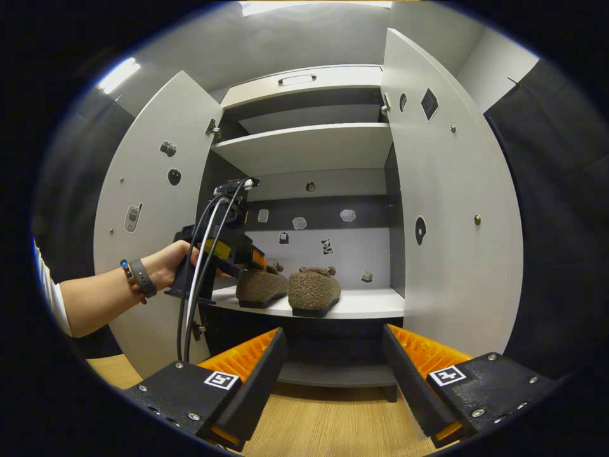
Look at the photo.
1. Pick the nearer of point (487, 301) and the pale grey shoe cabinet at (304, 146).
Point (487, 301)
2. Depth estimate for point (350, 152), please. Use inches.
Around 21.5 in
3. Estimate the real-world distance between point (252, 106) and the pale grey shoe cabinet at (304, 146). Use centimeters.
Around 23.1 cm
